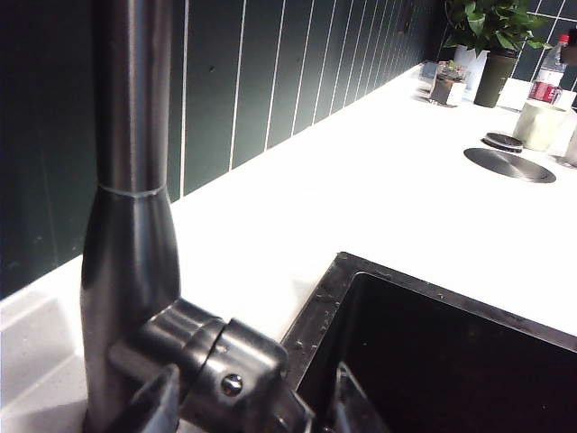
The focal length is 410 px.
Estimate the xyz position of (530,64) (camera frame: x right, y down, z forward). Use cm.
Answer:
(90.9, -59.4, 159.5)

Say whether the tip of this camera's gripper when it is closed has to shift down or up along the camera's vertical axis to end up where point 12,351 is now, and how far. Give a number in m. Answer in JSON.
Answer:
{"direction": "down", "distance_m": 0.031}

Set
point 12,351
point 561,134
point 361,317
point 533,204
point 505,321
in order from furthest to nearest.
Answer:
1. point 561,134
2. point 533,204
3. point 361,317
4. point 505,321
5. point 12,351

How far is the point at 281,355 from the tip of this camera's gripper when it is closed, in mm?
76

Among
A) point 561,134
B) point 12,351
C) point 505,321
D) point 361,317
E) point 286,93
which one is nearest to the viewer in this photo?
point 12,351

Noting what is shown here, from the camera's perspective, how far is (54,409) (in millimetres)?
221

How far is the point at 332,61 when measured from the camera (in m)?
0.592

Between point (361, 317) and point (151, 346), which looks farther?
point (361, 317)

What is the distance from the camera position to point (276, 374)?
0.161 metres

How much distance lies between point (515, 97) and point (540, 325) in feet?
4.404

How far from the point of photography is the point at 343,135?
28.93 inches

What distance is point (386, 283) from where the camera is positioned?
377 millimetres

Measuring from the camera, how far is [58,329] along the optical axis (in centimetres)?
23.7

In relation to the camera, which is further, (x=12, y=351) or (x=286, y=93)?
(x=286, y=93)

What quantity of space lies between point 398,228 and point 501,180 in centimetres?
31.4

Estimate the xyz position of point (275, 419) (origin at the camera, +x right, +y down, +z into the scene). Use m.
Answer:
(-0.008, 0.075, 0.153)

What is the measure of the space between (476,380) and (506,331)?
0.191ft

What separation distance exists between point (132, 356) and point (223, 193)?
0.219m

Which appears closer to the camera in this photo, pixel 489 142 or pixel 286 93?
pixel 286 93

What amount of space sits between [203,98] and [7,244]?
17.4cm

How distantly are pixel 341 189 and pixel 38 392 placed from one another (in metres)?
0.403

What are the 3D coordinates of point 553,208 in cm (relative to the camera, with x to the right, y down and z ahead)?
(38.3, -1.3, 61.5)

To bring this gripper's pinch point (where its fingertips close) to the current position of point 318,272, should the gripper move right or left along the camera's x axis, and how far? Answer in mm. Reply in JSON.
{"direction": "right", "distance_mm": 30}

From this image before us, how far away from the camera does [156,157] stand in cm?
15.2

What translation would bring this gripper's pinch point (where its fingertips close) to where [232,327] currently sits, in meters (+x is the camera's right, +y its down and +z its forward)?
(-0.018, 0.009, 0.079)

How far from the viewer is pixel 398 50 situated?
3.464ft

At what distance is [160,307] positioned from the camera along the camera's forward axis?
175 mm
